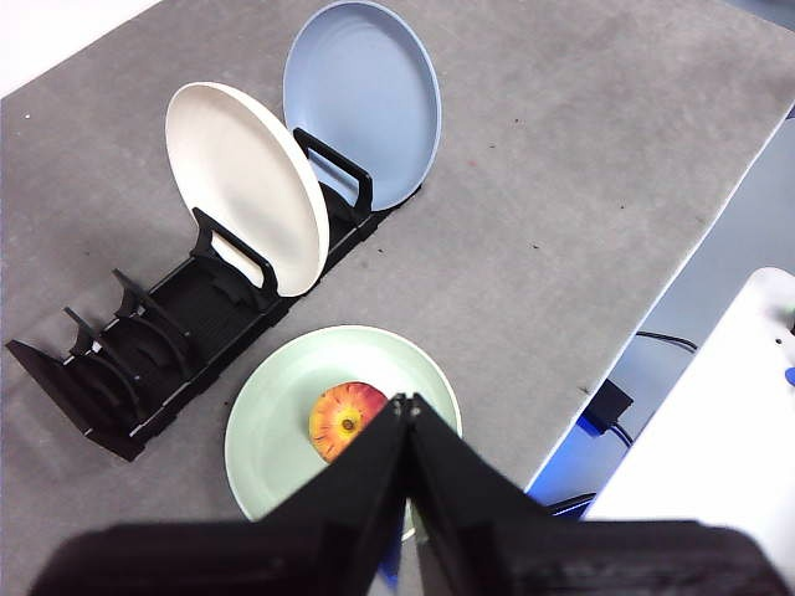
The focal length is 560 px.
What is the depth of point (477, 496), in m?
0.084
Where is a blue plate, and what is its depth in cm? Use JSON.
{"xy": [360, 77], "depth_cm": 56.6}
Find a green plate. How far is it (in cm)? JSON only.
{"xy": [271, 456], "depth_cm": 49.2}
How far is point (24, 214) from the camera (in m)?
0.623
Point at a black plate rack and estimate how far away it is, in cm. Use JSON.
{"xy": [133, 371], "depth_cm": 45.0}
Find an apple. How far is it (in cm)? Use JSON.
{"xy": [345, 406], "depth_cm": 43.8}
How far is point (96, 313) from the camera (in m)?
0.563
